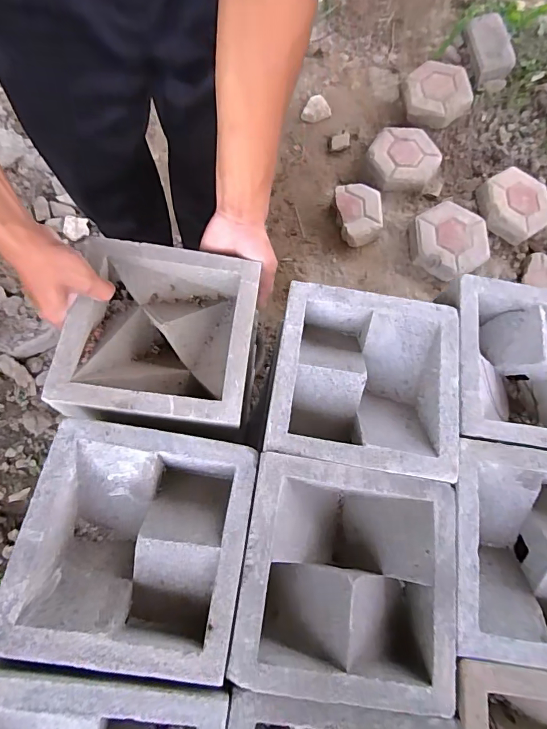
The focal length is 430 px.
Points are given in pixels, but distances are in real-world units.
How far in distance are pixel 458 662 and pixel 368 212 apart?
3.472 feet

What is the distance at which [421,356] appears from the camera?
512mm

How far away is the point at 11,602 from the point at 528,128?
166.2 centimetres

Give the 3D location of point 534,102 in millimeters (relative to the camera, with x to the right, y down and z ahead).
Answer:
(801, -803, 1322)

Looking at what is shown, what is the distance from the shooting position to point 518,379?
0.548m

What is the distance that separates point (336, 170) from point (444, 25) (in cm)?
61.6

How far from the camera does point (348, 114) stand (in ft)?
4.434

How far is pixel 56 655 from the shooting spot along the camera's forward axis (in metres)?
0.348

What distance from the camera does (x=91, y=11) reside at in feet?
1.452

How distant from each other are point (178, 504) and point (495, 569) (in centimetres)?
34.1

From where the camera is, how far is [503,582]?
1.462 feet

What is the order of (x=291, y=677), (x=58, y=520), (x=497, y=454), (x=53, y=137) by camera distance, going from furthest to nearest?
1. (x=53, y=137)
2. (x=497, y=454)
3. (x=58, y=520)
4. (x=291, y=677)

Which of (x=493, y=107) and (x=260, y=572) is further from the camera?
(x=493, y=107)

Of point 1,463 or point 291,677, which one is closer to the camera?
point 291,677

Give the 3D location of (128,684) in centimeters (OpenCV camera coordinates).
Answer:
(-11.8, 26.1, 35.1)

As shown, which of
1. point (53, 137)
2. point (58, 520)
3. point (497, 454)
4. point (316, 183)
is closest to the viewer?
point (58, 520)

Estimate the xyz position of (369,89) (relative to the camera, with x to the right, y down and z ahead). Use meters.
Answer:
(0.307, -0.875, 1.372)

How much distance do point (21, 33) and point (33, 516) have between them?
487 mm

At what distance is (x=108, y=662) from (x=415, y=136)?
1405 millimetres

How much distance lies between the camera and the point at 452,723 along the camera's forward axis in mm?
372

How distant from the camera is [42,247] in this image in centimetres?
41.9

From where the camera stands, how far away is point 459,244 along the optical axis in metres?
1.166

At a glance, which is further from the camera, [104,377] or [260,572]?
[104,377]
